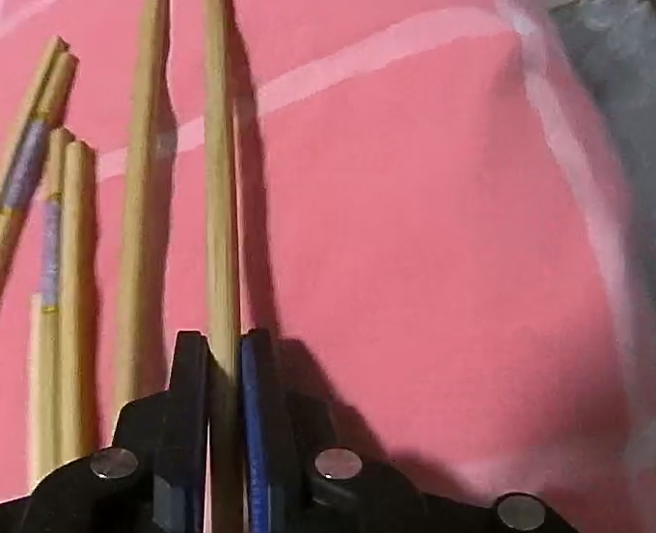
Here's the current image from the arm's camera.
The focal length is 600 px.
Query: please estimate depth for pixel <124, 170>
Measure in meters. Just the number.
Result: 0.165
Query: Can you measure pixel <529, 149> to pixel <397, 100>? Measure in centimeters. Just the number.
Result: 3.4
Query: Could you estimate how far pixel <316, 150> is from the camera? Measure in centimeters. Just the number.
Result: 14.1
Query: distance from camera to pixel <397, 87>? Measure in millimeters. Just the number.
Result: 138
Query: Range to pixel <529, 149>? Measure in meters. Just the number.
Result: 0.123
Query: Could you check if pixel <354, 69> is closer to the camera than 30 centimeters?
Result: Yep.
